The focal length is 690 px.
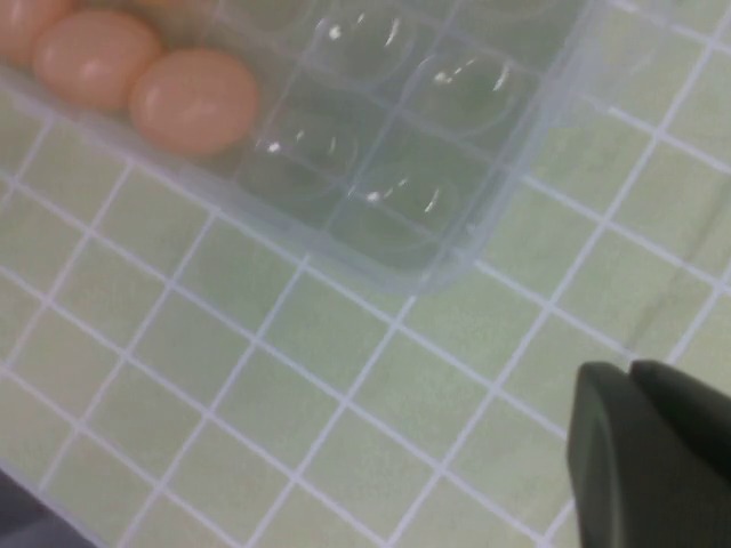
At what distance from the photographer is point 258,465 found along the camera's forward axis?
0.310m

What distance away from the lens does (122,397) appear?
329 mm

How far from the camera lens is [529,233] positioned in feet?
0.941

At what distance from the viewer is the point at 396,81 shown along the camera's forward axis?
303 millimetres

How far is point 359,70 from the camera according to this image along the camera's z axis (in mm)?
307

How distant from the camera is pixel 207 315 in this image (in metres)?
0.321

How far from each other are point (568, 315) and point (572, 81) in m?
0.098

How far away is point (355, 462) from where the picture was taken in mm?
299

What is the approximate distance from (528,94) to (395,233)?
8.0 cm

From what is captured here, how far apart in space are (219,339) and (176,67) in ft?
0.398

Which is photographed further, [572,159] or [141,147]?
[141,147]

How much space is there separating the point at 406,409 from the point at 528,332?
2.39 inches

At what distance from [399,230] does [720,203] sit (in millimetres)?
126

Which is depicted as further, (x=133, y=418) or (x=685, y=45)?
(x=133, y=418)

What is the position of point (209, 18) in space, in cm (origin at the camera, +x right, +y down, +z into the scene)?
(-6.9, -12.4, 32.6)

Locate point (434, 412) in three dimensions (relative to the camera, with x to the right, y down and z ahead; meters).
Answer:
(0.033, 0.056, 0.292)

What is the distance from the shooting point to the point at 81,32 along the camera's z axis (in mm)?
308

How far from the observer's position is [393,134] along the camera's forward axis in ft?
0.992

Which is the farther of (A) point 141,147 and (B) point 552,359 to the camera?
(A) point 141,147

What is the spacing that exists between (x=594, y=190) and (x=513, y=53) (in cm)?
6.7

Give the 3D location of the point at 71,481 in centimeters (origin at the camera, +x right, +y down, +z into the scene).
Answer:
(-13.6, 9.6, 33.3)
